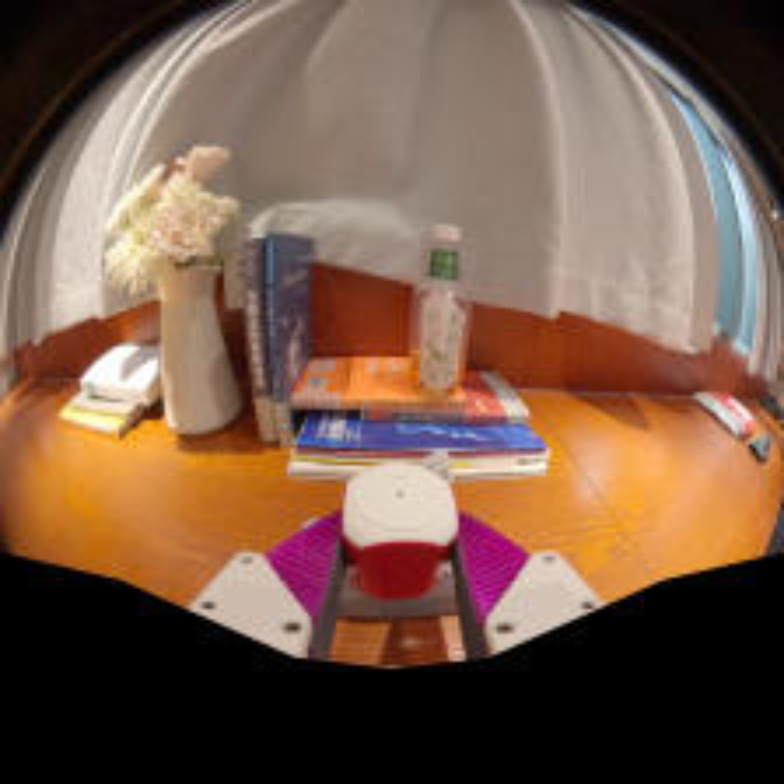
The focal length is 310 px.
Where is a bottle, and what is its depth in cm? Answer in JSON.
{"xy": [439, 309], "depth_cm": 31.6}
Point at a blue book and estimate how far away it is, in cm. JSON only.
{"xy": [288, 257], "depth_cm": 29.6}
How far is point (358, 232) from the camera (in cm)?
39.8
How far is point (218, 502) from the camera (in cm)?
25.4
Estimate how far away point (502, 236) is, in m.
0.335
